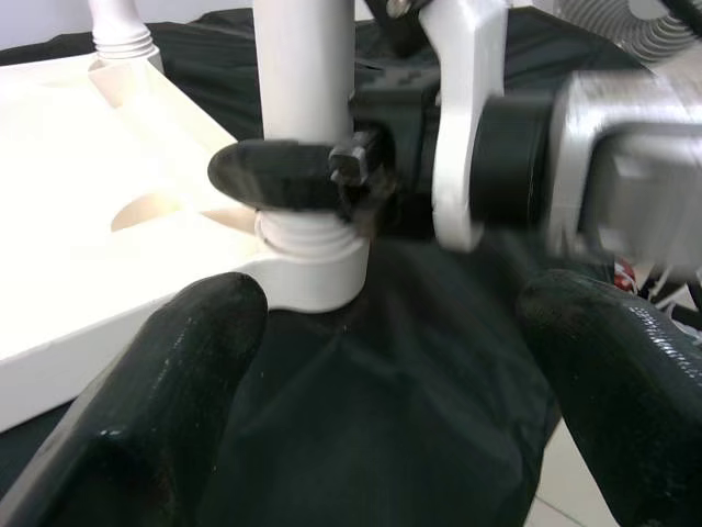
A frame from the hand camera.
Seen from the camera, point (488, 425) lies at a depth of 19.8 centimetres.
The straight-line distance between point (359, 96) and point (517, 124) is 5.6 centimetres.
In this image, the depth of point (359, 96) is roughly 15.8 centimetres.
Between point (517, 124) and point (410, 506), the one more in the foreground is point (517, 124).
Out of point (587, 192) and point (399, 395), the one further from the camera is point (399, 395).
